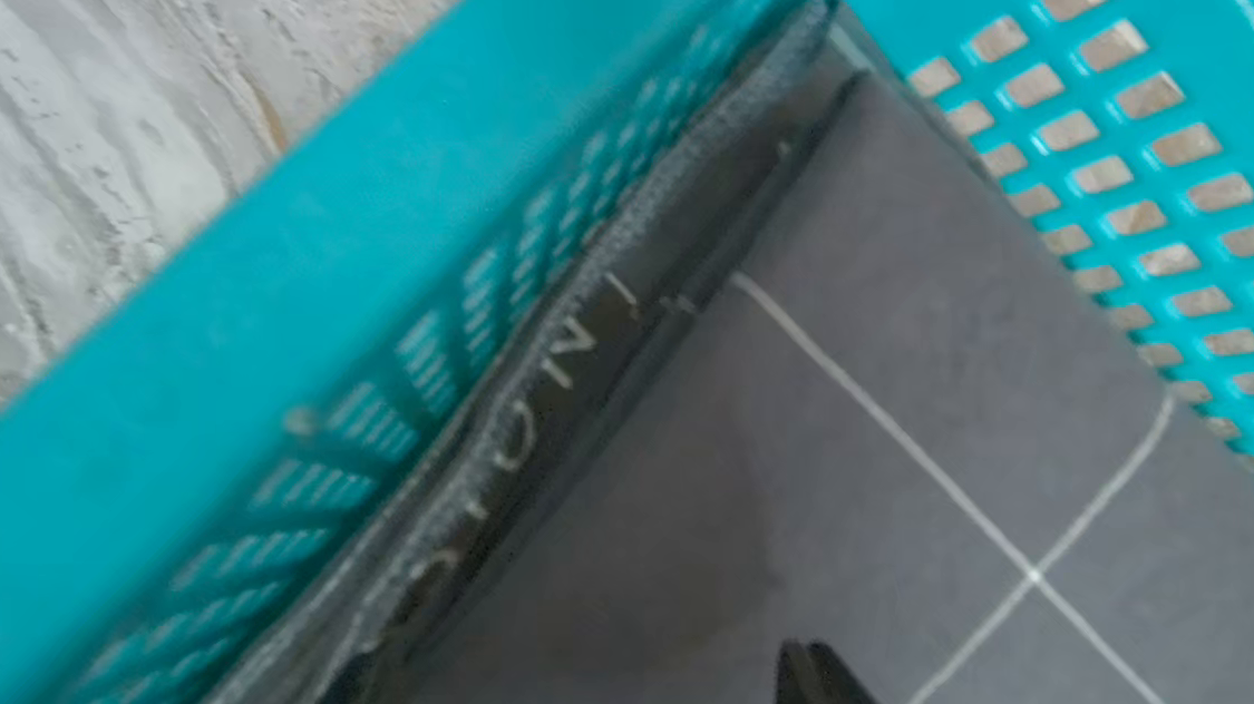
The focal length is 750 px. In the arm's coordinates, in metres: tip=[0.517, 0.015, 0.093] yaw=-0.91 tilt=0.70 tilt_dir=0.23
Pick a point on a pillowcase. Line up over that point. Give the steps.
Pillowcase: pixel (984, 470)
Going straight down, the gripper lands at: (473, 536)
Offset right in the picture ≈ 0.077 m
Offset up in the picture ≈ 0.019 m
Picture right, in the arm's axes = (cos(yaw), sin(yaw)) = (cos(-0.91), sin(-0.91)) = (0.614, -0.790)
Picture up, in the arm's axes = (-sin(yaw), cos(yaw)) = (0.790, 0.614)
Move = offset right * picture right + offset up * picture up = 0.077 * (0.614, -0.790) + 0.019 * (0.790, 0.614) = (0.062, -0.049) m
New position = tip + move = (0.517, 0.015) + (0.062, -0.049) = (0.579, -0.034) m
Distance to move = sqrt(0.062^2 + (-0.049)^2) = 0.079 m
Already lined up (within 0.02 m)? 0.079 >= 0.02, so no
